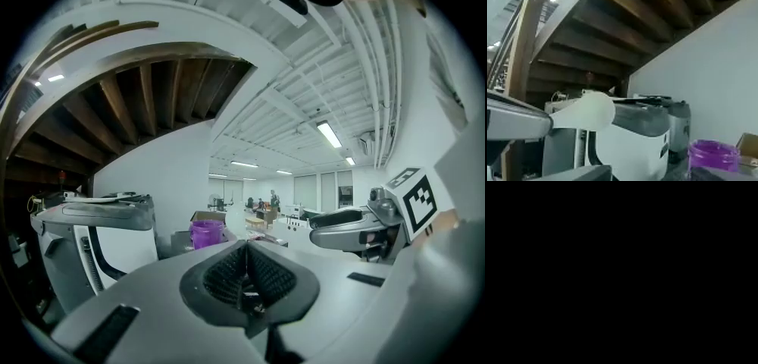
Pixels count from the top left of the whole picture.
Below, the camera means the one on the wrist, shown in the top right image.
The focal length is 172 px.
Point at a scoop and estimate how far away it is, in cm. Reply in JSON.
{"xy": [582, 107], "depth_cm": 19.5}
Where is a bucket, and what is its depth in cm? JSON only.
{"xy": [712, 156], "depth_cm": 46.1}
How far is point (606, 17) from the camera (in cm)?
142.5
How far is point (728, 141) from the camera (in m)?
1.689
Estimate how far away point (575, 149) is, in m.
0.801
